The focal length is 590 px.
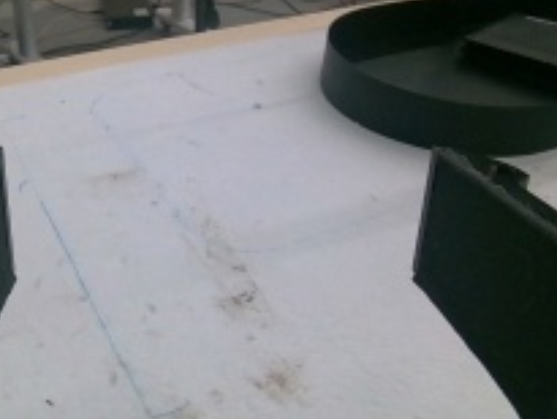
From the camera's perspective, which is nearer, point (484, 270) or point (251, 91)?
point (484, 270)

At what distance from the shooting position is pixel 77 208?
0.271 metres

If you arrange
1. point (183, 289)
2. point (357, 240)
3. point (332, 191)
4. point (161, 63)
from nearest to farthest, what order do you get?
point (183, 289), point (357, 240), point (332, 191), point (161, 63)

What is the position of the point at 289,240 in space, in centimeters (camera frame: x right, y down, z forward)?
(0.4, 1.4, 26.9)

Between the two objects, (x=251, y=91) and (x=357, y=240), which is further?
(x=251, y=91)

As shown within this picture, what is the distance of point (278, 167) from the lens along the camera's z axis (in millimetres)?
317

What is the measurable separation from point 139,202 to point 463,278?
202 millimetres

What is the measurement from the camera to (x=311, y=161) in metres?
0.324

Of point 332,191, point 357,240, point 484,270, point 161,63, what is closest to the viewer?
point 484,270

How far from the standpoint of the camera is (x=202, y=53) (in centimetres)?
43.1

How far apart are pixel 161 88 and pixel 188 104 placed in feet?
0.095

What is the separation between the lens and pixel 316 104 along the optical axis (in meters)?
0.379

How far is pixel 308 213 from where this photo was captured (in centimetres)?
28.7

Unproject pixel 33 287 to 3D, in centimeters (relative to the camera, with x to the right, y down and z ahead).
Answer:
(-9.9, 3.2, 22.8)

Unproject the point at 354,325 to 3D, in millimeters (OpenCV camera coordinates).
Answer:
(27, 43, 234)

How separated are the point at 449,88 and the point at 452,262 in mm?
332

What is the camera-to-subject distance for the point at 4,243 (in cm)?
9.2

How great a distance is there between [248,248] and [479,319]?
0.168 metres

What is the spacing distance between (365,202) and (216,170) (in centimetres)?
7.6

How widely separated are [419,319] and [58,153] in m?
0.197

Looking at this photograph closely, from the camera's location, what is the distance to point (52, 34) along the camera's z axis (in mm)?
2026

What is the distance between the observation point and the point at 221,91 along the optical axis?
1.252ft

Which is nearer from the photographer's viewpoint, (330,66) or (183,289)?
(183,289)
